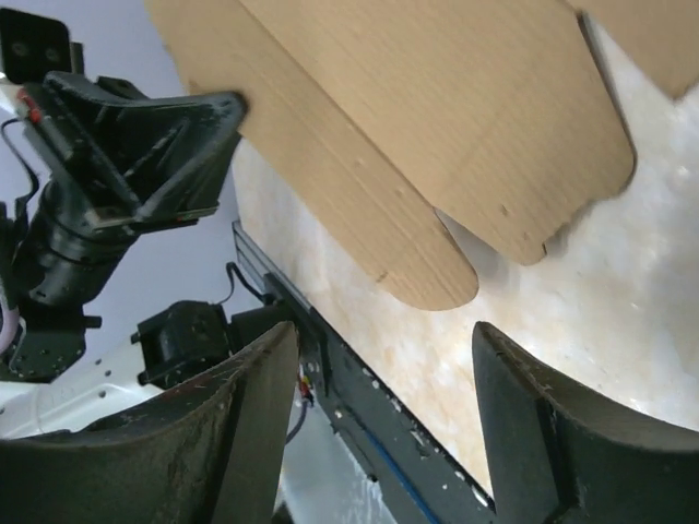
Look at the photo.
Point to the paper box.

(426, 109)

